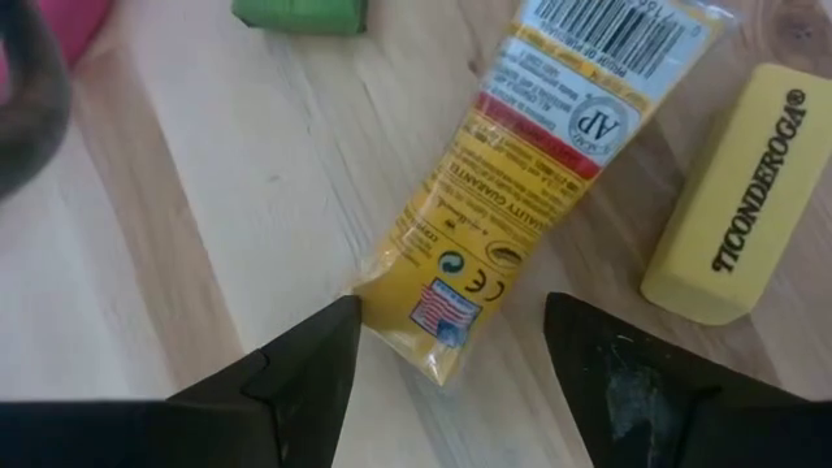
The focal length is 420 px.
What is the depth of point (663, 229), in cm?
10.3
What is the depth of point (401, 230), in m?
0.101
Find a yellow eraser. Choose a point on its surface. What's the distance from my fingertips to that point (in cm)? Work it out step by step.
Where the fingertips would meet: pixel (457, 312), depth: about 11.0 cm
Yellow eraser: pixel (741, 195), depth: about 8.8 cm
Forward = object depth - fingertip depth = 8.8 - 11.0 = -2.2 cm
Right of the fingertips: about 5.8 cm
Down from the fingertips: about -2.8 cm
Straight-line distance = sqrt(forward^2 + right^2 + down^2) = sqrt((-2.2)^2 + 5.8^2 + (-2.8)^2) = 6.8 cm
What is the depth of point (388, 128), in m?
0.114
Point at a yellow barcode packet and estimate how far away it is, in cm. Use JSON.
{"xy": [521, 195], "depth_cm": 9.1}
